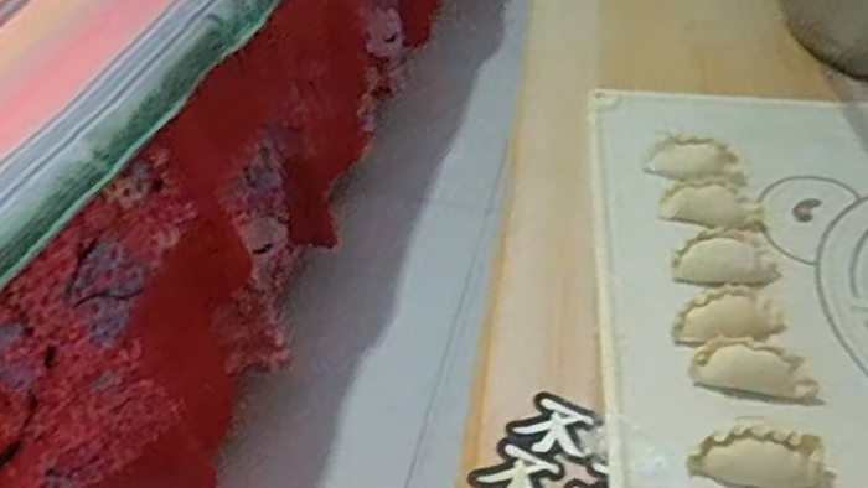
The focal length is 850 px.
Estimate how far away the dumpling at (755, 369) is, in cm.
41.4
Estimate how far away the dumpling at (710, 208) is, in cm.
50.6
